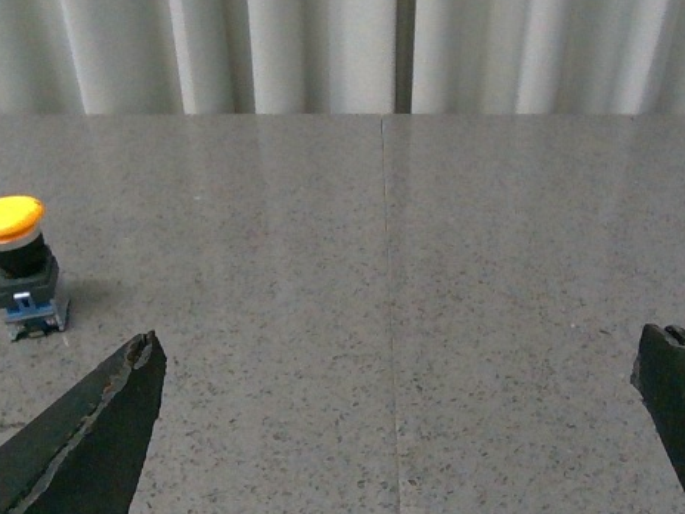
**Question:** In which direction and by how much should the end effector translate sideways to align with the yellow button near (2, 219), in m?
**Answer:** 0.186 m left

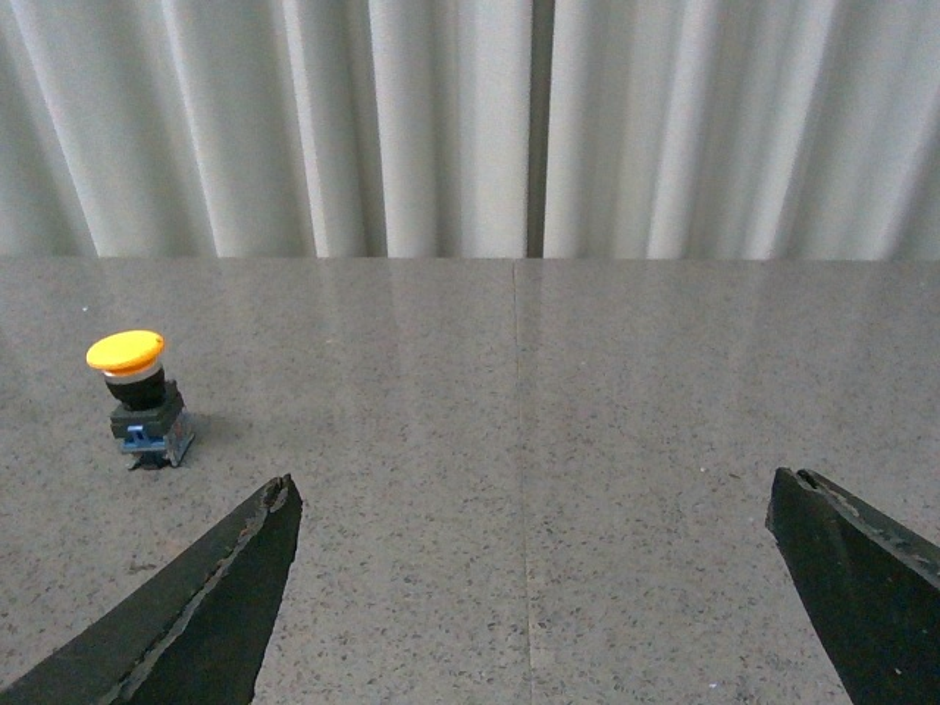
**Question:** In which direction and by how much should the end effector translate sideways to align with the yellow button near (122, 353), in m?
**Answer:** 0.197 m left

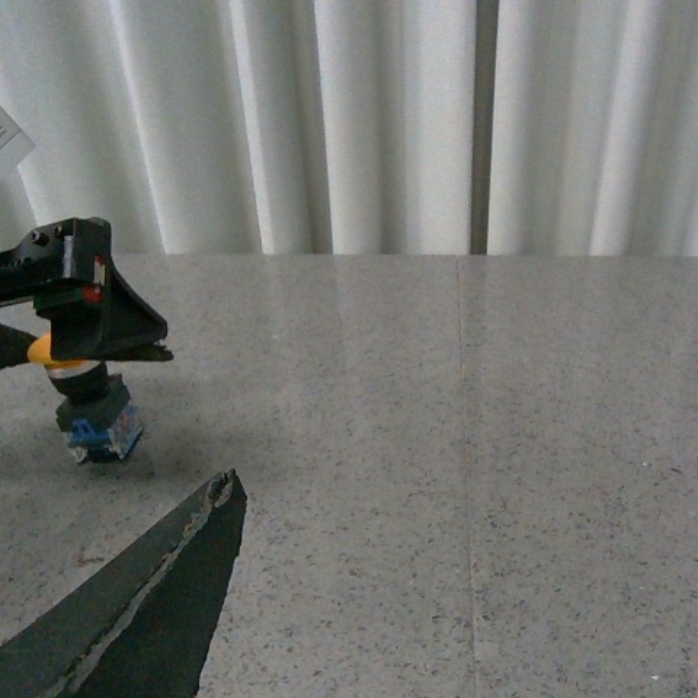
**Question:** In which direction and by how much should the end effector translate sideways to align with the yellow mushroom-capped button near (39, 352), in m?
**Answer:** 0.203 m left

